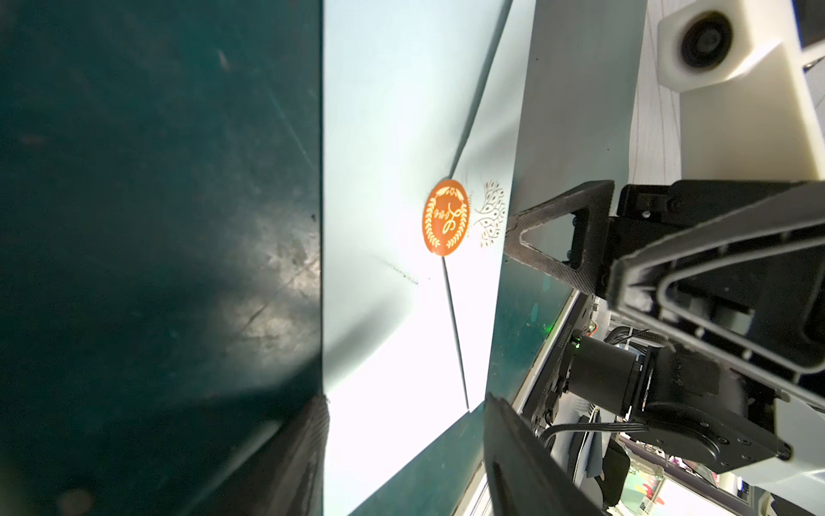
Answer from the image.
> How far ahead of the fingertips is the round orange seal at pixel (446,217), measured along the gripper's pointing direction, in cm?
5.6 cm
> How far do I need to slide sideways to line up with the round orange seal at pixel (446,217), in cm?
right by 1.7 cm
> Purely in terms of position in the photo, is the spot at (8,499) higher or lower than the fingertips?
lower
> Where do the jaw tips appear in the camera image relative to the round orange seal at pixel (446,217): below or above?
below
